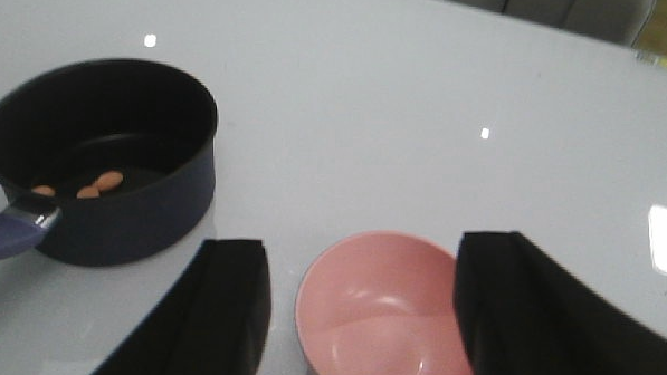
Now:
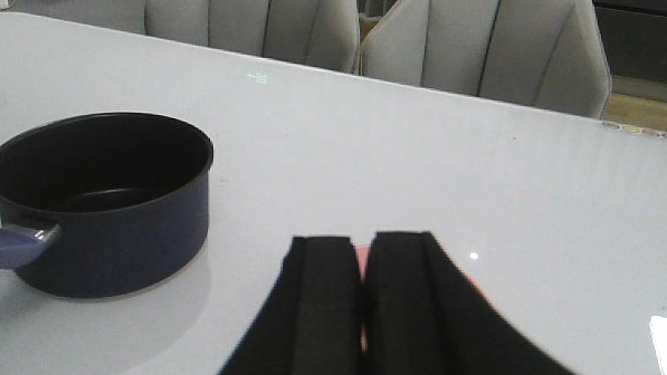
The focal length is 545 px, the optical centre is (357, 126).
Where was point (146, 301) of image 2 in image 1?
[155, 268]
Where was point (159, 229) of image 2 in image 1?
[162, 207]
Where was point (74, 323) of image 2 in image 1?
[85, 291]
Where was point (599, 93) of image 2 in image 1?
[639, 12]
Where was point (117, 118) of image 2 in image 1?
[116, 67]
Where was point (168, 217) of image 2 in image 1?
[170, 195]
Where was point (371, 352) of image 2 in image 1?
on the gripper
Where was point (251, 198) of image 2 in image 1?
[260, 144]
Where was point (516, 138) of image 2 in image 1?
[543, 73]
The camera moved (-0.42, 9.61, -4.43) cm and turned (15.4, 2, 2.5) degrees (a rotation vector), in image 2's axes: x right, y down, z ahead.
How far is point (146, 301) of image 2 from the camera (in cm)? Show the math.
Match in image 1: (155, 268)
Lens distortion: small
With the camera's turn undone = (155, 268) rotated by (-15.4, -2, -2.5) degrees = (118, 455)
Disparity in y = 455 − 301 = 154 px
Pixels from centre = 455 − 126 = 329 px
Depth = (focal length × move down − pixels from centre × move ahead) ÷ disparity = (545 × 9.61 − 329 × (-4.43)) ÷ 154 = (5237.45 − (-1457.47)) ÷ 154 = 6694.92 ÷ 154 = 43.5 cm
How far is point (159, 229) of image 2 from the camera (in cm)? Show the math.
Match in image 1: (162, 207)
Lens distortion: small
With the camera's turn undone = (162, 207) rotated by (-15.4, -2, -2.5) degrees = (130, 379)
Disparity in y = 379 − 229 = 150 px
Pixels from centre = 379 − 126 = 253 px
Depth = (focal length × move down − pixels from centre × move ahead) ÷ disparity = (545 × 9.61 − 253 × (-4.43)) ÷ 150 = (5237.45 − (-1120.79)) ÷ 150 = 6358.24 ÷ 150 = 42.4 cm
